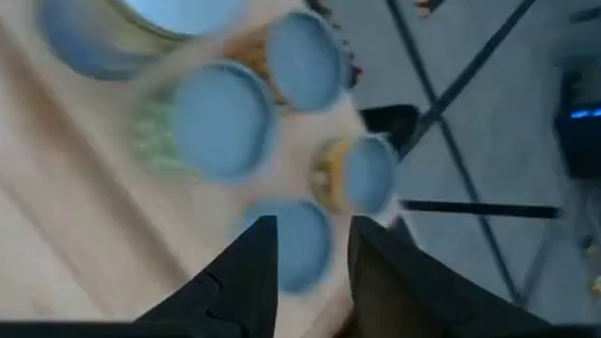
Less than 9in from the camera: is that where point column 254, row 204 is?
no
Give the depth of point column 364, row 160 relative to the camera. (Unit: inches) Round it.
approx. 14in
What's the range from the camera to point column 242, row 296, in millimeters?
approx. 66mm
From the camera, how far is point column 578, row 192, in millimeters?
approx. 2901mm
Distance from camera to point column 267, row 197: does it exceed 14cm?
yes
